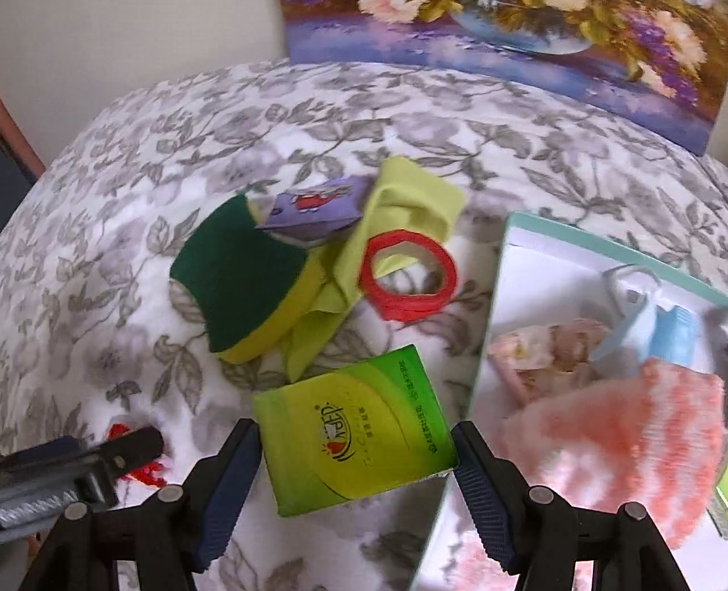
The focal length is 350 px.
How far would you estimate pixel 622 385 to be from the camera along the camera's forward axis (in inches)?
4.34

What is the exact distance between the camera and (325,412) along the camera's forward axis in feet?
0.363

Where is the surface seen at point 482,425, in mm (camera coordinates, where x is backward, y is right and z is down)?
(-167, 63, 67)

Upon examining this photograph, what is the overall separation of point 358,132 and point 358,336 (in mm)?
201

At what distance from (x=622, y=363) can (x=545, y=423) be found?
0.149 feet

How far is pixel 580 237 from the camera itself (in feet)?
0.628

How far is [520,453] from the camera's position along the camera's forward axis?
0.445 ft

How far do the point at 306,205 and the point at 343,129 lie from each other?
140 millimetres

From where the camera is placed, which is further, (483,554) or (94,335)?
(94,335)

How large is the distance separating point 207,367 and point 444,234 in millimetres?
174

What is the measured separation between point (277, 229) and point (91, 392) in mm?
196

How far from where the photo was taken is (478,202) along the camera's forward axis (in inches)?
9.69

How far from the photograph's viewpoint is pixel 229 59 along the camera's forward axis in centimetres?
47.7

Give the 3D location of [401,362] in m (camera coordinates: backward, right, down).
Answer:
(-0.117, 0.013, 0.023)

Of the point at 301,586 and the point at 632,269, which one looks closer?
the point at 301,586

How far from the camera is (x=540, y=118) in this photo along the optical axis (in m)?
0.303

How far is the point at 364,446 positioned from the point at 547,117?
0.373 meters

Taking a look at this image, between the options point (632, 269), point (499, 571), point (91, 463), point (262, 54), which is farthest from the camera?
point (262, 54)

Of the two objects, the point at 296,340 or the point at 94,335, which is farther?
the point at 94,335

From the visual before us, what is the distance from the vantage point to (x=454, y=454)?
10.1cm

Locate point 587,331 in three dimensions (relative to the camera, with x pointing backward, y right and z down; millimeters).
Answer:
(-163, 123, 16)

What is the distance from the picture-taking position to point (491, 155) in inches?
10.76

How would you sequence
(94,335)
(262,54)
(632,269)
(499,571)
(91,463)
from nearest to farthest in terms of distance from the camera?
(91,463), (499,571), (632,269), (94,335), (262,54)
